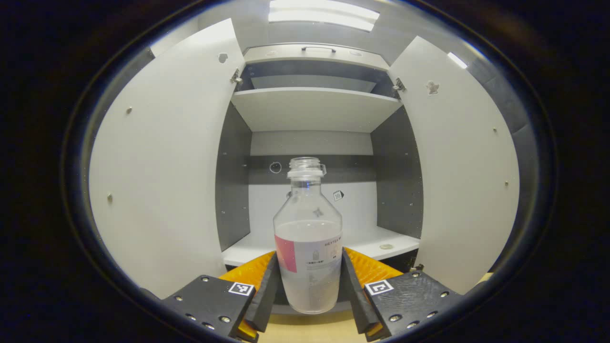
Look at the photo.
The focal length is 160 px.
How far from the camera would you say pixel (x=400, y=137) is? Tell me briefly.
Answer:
The picture puts pixel (x=400, y=137) at a depth of 40.5 cm.
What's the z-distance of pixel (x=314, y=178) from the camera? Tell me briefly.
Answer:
The picture puts pixel (x=314, y=178) at a depth of 12.6 cm.
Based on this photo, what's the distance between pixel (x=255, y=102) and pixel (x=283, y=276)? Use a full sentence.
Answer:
A straight line from pixel (x=255, y=102) to pixel (x=283, y=276) would be 45.7 cm long.
